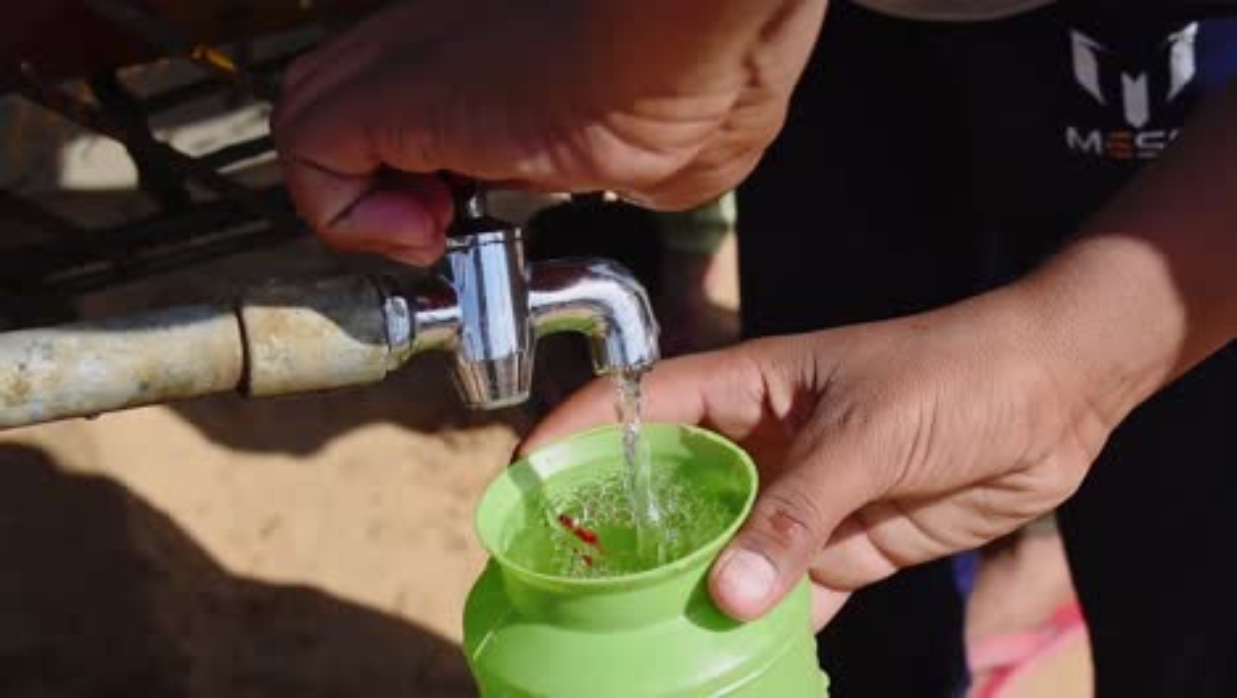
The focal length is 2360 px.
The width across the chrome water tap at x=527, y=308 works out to 7 cm.
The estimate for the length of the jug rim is 8 cm.
